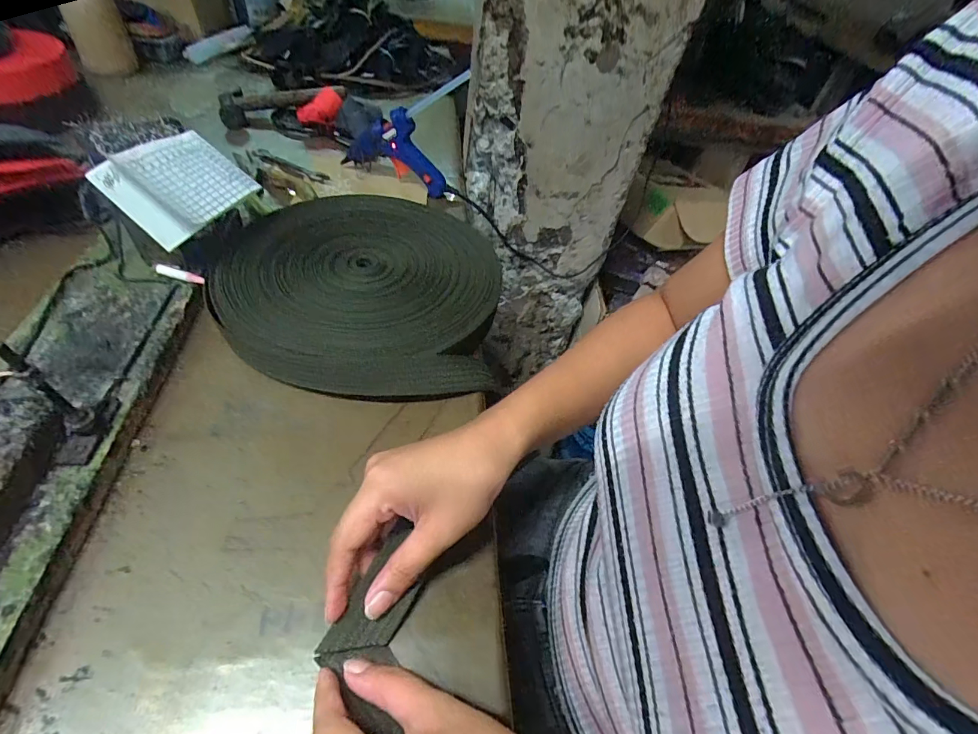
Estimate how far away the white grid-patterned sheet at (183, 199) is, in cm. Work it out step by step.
Opposite edges: (86, 173), (259, 188)
Actual size ≈ 14.5 cm
Size in pixels = √((259 - 86)² + (188 - 173)²) = 174 px
Focal length ≈ 440 px
Distance from the camera = focal length × actual size / size in pixels = 440 × 14.5 / 174 = 36.7 cm
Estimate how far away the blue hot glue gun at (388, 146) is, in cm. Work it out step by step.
Opposite edges: (346, 151), (447, 190)
Actual size ≈ 14.1 cm
Size in pixels = √((447 - 346)² + (190 - 151)²) = 108 px
Distance from the camera = focal length × actual size / size in pixels = 440 × 14.1 / 108 = 57.4 cm
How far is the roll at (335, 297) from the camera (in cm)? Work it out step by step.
Opposite edges: (203, 288), (501, 288)
Actual size ≈ 28.0 cm
Size in pixels = 501 - 203 = 298 px
Distance from the camera = focal length × actual size / size in pixels = 440 × 28.0 / 298 = 41.3 cm
